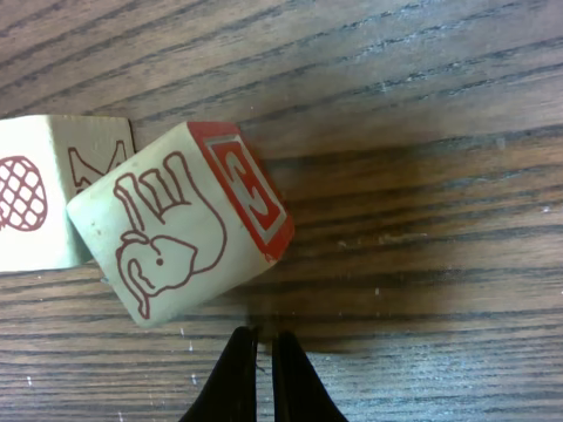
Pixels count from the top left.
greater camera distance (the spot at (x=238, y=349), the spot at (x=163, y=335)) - The spot at (x=163, y=335)
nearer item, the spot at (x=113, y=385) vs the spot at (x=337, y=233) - The spot at (x=337, y=233)
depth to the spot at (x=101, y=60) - 9.6 centimeters
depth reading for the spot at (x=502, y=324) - 9.1 centimeters
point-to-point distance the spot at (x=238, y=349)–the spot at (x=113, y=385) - 6.2 centimeters
